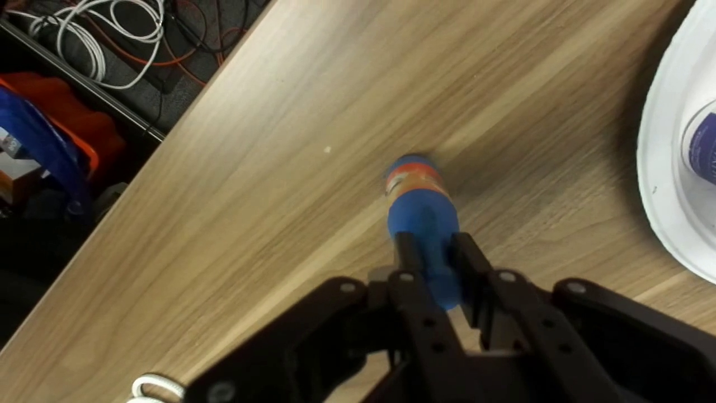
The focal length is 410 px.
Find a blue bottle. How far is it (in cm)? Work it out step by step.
Position in the image: (423, 216)
Opposite edges: (390, 234), (459, 230)
Size in pixels = √((459 − 390)² + (234 − 230)²) = 69 px
Real size ≈ 3.1 cm
Distance = focal length × real size / size in pixels = 410 × 3.1 / 69 = 18.4 cm
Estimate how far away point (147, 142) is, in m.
1.352
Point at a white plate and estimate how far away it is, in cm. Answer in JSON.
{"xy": [654, 168], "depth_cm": 20.7}
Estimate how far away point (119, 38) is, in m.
1.294
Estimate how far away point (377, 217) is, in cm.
26.2
